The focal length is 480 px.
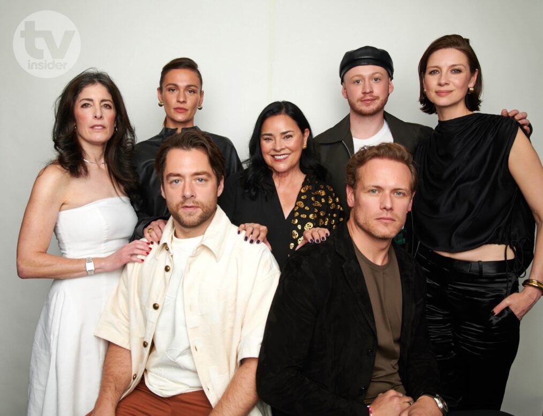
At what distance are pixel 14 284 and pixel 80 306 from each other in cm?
191

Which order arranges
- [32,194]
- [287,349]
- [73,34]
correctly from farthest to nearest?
[73,34] > [32,194] > [287,349]

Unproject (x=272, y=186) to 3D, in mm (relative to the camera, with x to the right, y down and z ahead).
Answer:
(7, -118, 2697)

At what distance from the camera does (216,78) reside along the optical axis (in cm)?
382

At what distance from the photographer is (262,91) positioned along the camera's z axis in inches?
151

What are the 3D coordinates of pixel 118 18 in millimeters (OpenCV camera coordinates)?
(-1186, -1469, 3756)

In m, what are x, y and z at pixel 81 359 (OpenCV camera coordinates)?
(-0.90, 0.72, 2.29)

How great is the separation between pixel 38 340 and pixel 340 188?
1.88 metres

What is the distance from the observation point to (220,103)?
3.85 meters

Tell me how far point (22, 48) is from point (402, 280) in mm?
3411

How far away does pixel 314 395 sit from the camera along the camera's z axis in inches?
69.4

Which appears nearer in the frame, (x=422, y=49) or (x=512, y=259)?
(x=512, y=259)

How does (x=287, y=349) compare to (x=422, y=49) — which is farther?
(x=422, y=49)

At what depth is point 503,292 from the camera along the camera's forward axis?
7.84 feet

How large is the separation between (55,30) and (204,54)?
117 cm

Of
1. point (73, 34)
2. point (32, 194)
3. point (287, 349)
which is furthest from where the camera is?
point (73, 34)

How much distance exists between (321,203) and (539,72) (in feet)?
7.80

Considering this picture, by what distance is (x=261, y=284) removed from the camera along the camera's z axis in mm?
2014

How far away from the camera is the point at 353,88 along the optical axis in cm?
307

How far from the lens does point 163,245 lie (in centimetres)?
217

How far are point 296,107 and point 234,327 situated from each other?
1.30 metres

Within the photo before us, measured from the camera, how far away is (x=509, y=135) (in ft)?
7.86
